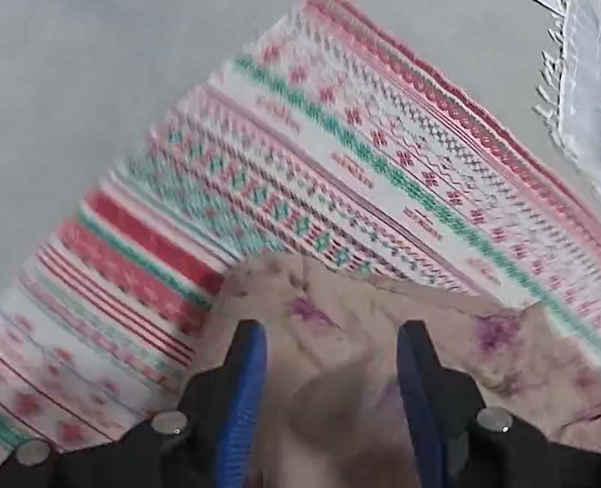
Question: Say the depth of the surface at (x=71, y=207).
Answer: 10.1 inches.

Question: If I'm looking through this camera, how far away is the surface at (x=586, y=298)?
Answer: 16.0 inches.

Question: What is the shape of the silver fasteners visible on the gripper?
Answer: The silver fasteners are round.

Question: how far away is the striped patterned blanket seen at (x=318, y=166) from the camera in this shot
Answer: 13.2 inches.

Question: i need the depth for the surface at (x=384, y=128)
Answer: 15.1 inches.

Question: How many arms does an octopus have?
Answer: Eight arms

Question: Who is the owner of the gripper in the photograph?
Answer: The photograph does not indicate who owns the gripper.

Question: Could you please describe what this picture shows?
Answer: A crumpled tan fabric with purple floral markings lies over a white textile with red, pink and green patterned stripes on a grey surface.

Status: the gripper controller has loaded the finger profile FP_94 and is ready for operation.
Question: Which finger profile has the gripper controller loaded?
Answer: The gripper controller has loaded the finger profile FP_94.

